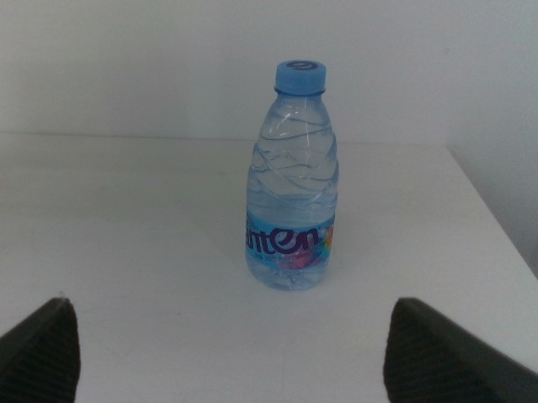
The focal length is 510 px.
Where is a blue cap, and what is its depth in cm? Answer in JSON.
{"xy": [299, 73], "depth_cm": 31.2}
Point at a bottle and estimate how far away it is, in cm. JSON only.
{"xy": [291, 195], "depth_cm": 34.4}
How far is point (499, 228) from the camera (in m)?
0.460
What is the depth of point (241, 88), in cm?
59.9
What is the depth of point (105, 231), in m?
0.457
